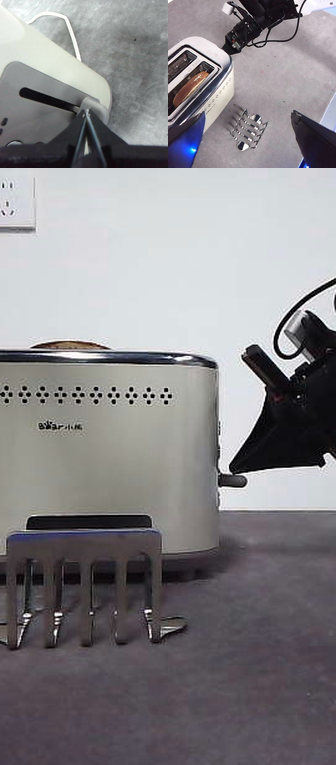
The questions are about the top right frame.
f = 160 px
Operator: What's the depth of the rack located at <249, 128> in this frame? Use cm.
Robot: ~48.6 centimeters
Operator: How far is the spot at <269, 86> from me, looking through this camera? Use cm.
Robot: ~55.8 centimeters
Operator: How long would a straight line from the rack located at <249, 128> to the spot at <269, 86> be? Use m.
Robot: ~0.163 meters
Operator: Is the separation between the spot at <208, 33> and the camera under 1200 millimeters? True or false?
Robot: true
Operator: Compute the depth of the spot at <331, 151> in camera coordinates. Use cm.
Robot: ~8.1 centimeters
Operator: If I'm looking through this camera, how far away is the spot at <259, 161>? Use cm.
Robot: ~44.7 centimeters
